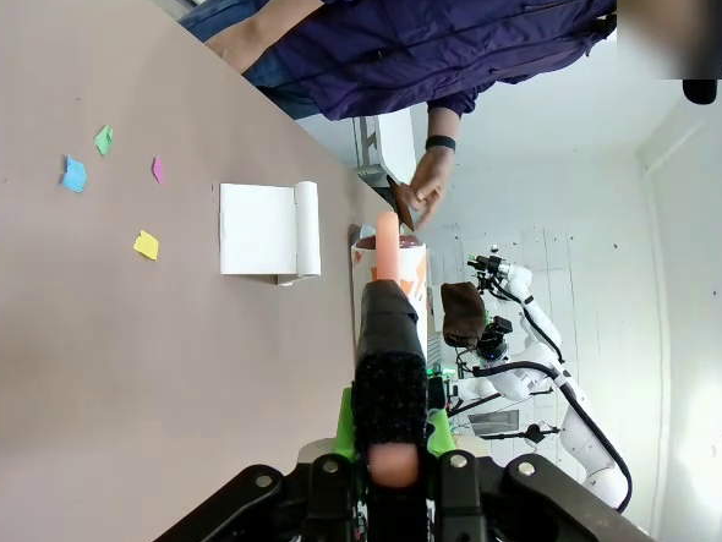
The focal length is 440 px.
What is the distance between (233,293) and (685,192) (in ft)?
11.363

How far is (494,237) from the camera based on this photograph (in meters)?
3.814

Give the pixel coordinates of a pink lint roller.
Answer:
[388, 250]

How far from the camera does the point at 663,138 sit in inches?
114.16

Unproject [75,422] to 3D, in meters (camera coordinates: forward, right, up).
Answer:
(0.257, -0.202, -0.108)

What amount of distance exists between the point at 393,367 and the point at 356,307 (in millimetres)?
767

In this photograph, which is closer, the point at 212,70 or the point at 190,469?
the point at 190,469

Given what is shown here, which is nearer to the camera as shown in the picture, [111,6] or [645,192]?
[111,6]

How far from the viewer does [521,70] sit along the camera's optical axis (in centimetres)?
75.7

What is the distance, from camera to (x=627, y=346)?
328.5cm

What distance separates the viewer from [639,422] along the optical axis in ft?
10.347

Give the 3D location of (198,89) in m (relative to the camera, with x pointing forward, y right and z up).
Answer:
(0.437, -0.177, 0.198)

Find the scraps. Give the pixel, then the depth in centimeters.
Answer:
[146,246], 35.4 centimeters

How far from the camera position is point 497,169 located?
385.1cm

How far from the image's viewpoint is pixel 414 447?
109 millimetres

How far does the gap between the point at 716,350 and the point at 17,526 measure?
3469 mm

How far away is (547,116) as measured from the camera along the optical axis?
10.190ft

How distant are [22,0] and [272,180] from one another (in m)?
0.406

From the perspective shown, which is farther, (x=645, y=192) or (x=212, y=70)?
(x=645, y=192)
